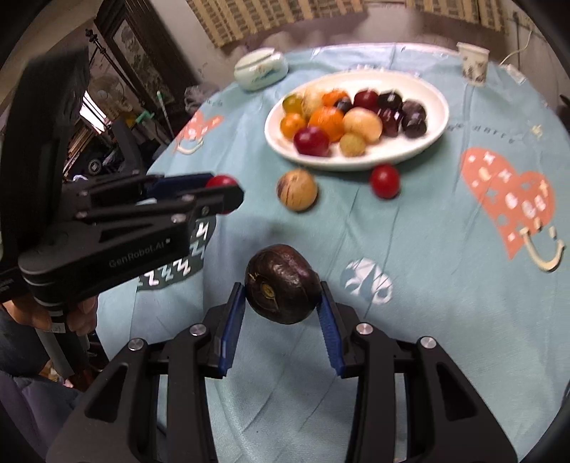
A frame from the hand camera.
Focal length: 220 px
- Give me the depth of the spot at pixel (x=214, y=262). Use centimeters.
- 22.9 centimeters from the camera.
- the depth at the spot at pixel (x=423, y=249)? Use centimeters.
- The camera is 15.9 centimeters from the spot at pixel (x=423, y=249).
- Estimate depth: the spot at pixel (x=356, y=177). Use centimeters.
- I'd estimate 21.7 centimeters.
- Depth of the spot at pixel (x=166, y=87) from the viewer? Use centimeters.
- Roughly 115.1 centimeters from the viewpoint.
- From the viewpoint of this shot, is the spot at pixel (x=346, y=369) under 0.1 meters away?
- Yes
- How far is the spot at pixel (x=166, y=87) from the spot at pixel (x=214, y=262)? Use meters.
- approx 1.610 meters
